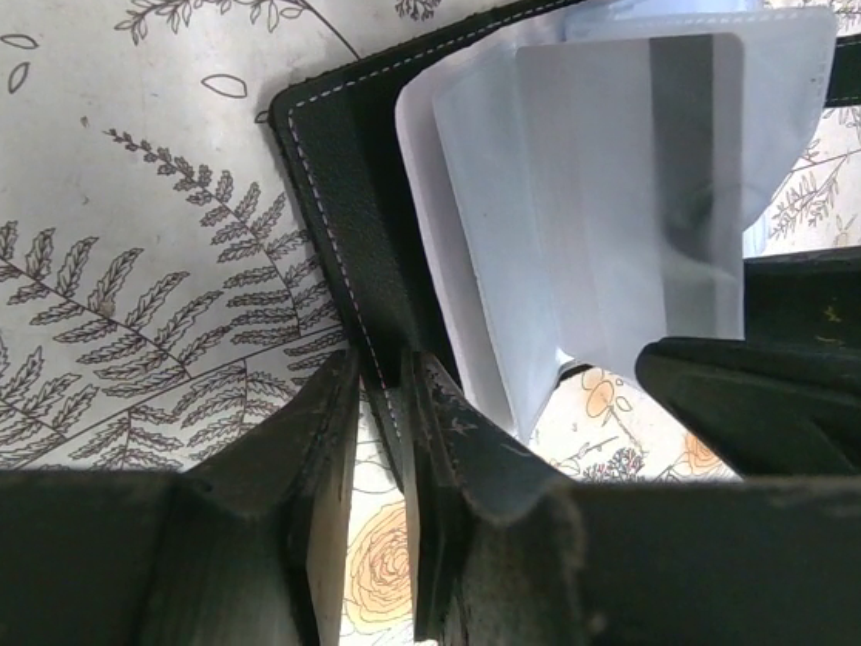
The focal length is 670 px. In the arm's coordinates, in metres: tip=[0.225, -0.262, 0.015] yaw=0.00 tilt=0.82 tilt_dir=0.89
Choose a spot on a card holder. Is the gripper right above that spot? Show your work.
Card holder: at (332, 113)
Where the gripper would land: (375, 362)
Gap right in the image ≈ -0.010 m
Gap up in the image ≈ 0.055 m
Image right, in the arm's axes = (cos(yaw), sin(yaw)) = (cos(0.00), sin(0.00)) = (1.000, 0.000)
Image up, in the arm's axes = (-sin(yaw), cos(yaw)) = (0.000, 1.000)
Move = gap right × image right + gap up × image up = -0.010 × (1.000, 0.000) + 0.055 × (0.000, 1.000) = (-0.010, 0.055) m
Target = tip + move = (0.225, -0.262) + (-0.010, 0.055) = (0.215, -0.207) m
Distance to move = √((-0.010)² + 0.055²) = 0.056 m
Lined up (within 0.02 m)? 0.056 ≥ 0.02, so no
